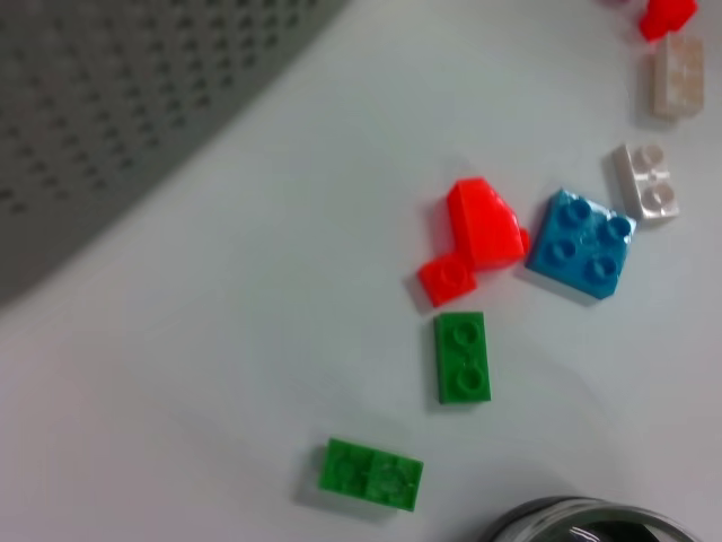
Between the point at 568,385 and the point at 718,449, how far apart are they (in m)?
0.058

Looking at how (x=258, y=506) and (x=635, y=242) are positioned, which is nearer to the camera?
(x=258, y=506)

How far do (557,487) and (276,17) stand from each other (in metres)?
0.180

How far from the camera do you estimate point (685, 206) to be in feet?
0.882

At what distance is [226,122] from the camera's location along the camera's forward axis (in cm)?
24.7

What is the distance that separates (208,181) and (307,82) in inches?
2.14

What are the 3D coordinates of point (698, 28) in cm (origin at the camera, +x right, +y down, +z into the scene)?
(14.5, -10.4, 29.1)

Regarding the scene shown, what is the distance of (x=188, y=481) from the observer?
222 millimetres

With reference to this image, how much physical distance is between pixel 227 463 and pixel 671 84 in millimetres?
218

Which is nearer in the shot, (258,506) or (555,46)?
(258,506)

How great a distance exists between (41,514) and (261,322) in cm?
9.0

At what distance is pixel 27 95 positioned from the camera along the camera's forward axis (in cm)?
14.9

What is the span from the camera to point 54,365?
8.92 inches

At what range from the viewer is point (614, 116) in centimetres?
27.5

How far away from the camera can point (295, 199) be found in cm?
25.1

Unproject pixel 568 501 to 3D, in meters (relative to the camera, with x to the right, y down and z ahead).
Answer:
(0.070, 0.074, 0.225)

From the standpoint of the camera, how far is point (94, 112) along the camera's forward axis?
0.567 feet

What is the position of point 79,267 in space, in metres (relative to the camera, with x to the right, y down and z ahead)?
(-0.093, -0.003, 0.235)

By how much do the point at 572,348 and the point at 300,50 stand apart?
0.487 feet

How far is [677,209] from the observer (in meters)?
0.257
